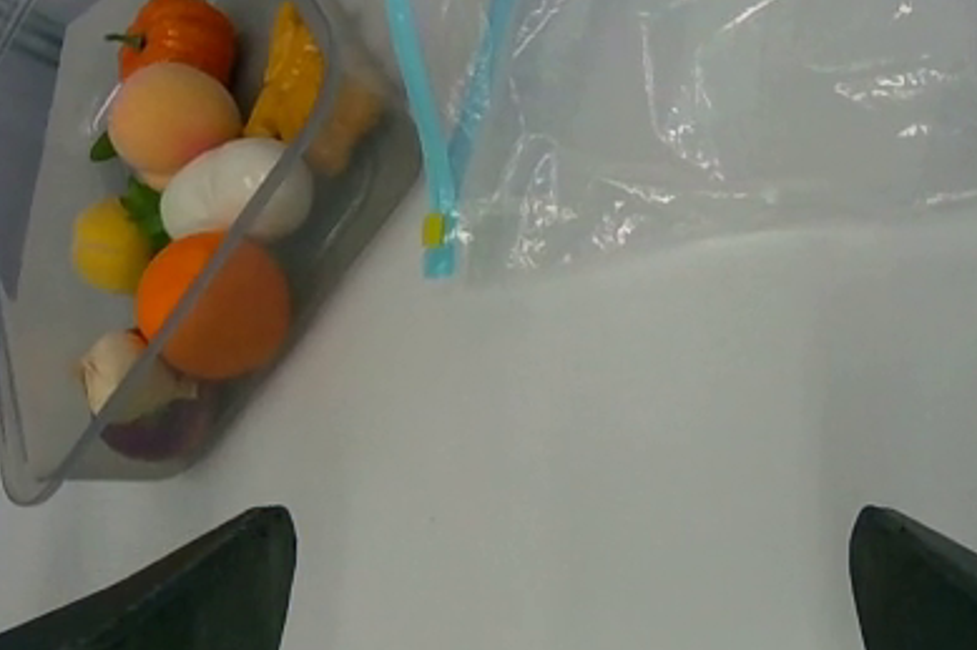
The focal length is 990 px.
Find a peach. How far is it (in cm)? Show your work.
Position in the image: (172, 114)
Edges: (119, 150), (216, 83)
Span in the image = sqrt((216 - 119)**2 + (150 - 83)**2) = 118 px
Real span ~ 6.8 cm
Depth = focal length * real span / span in the image = 990 * 6.8 / 118 = 57.1 cm
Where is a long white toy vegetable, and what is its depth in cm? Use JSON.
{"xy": [209, 189], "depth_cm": 51.4}
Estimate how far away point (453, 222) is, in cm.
44.4
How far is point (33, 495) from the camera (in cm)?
49.5
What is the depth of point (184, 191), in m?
0.531
